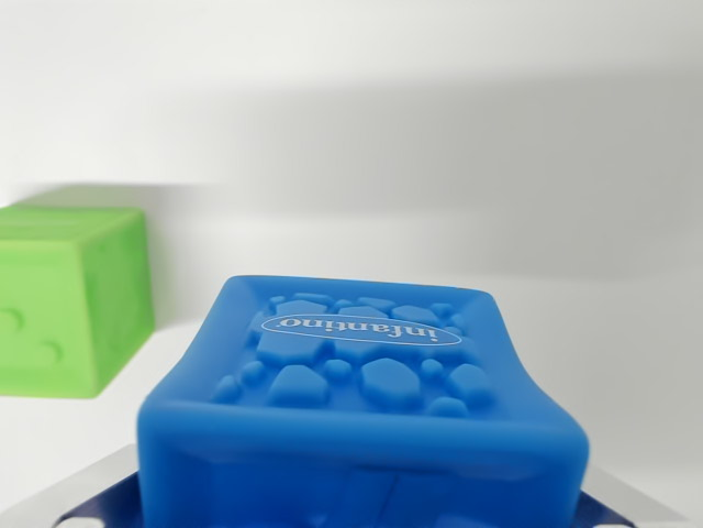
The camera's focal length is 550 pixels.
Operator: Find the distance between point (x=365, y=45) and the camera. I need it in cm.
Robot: 20.5 cm
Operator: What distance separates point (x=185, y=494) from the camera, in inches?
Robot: 2.9 in
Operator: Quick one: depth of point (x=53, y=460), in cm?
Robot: 25.4 cm
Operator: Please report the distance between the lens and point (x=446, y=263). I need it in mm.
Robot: 228 mm
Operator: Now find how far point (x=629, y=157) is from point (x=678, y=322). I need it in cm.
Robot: 7.4 cm
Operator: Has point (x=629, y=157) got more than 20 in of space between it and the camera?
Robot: no
